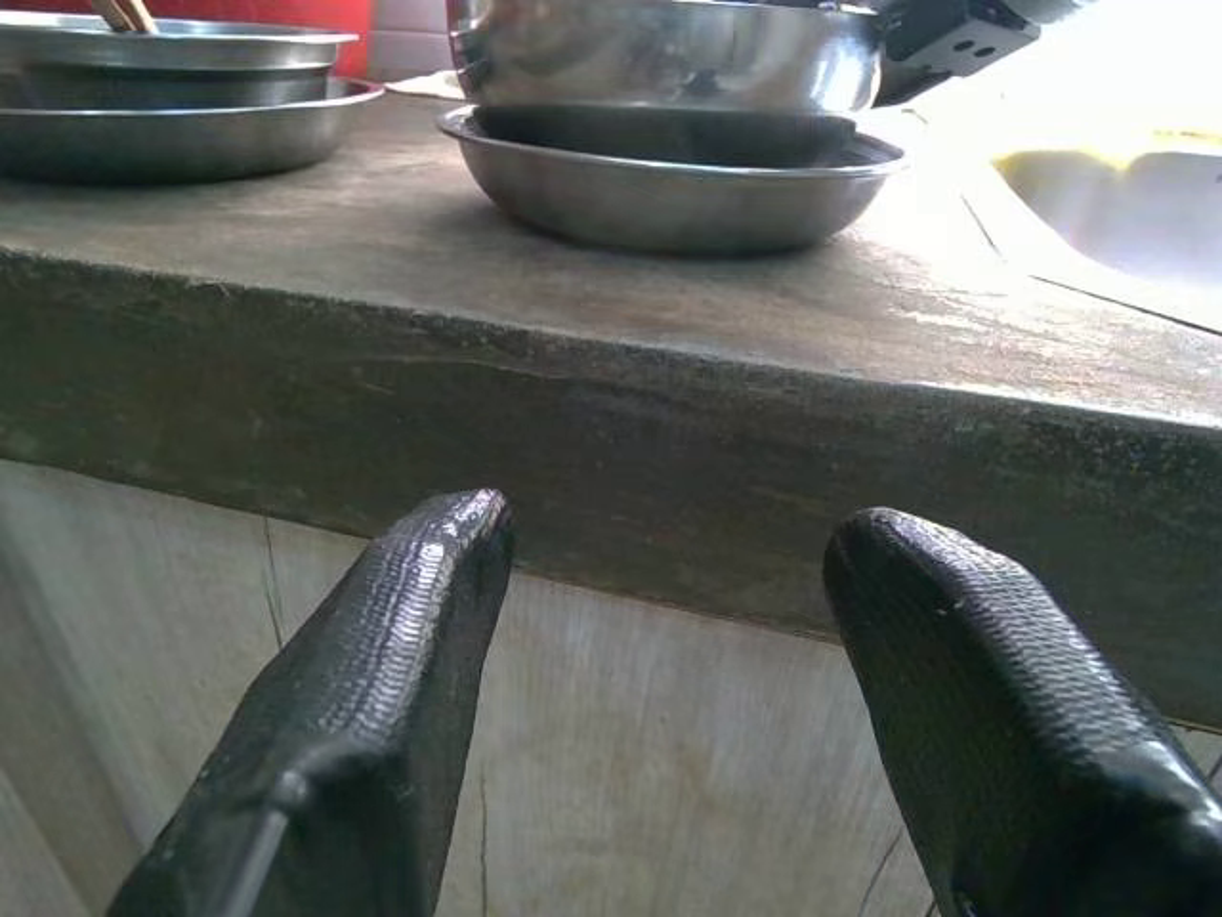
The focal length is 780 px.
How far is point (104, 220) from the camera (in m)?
0.254
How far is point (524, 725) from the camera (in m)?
0.302
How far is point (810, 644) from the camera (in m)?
0.241
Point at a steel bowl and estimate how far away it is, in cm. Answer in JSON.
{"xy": [646, 205], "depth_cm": 22.3}
